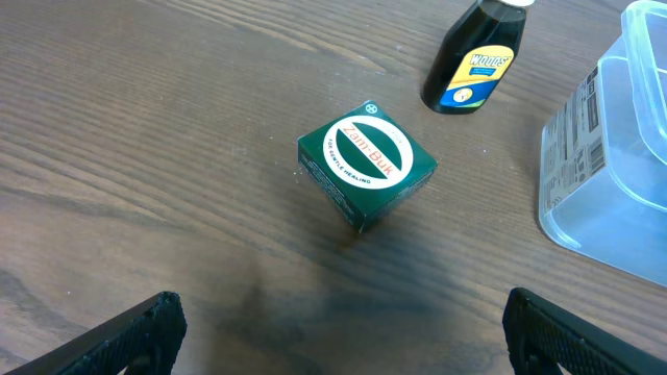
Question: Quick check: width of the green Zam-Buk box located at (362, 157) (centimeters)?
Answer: about 6.4 cm

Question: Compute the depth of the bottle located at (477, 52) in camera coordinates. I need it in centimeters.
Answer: about 22.2 cm

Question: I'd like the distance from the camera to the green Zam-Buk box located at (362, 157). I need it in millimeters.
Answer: about 206 mm

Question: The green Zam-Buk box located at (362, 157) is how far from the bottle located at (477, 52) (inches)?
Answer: about 4.2 in

